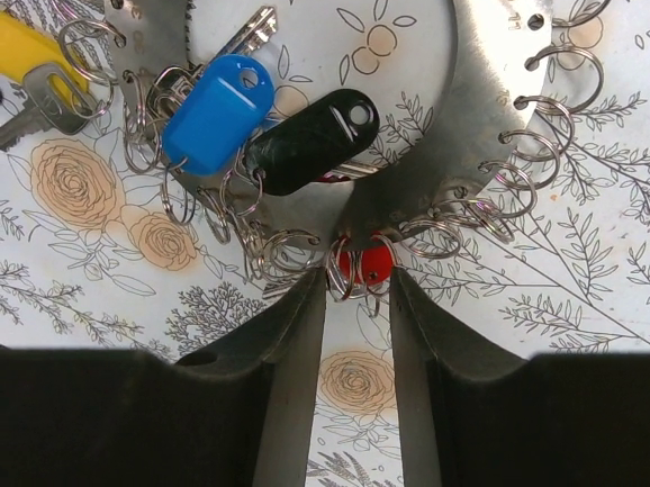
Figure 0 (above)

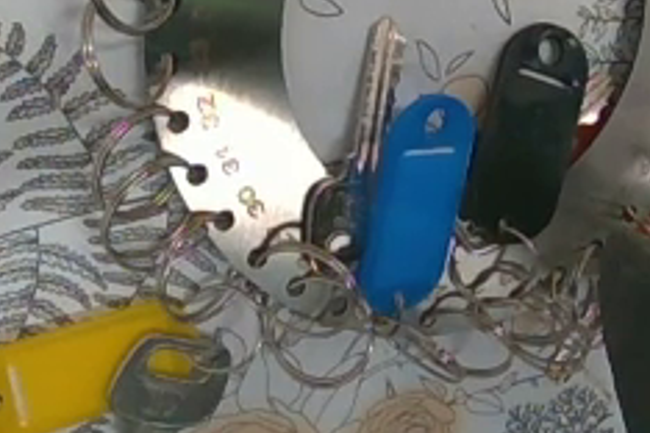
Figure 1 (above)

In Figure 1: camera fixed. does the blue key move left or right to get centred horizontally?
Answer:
Left.
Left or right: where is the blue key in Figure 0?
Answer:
Left.
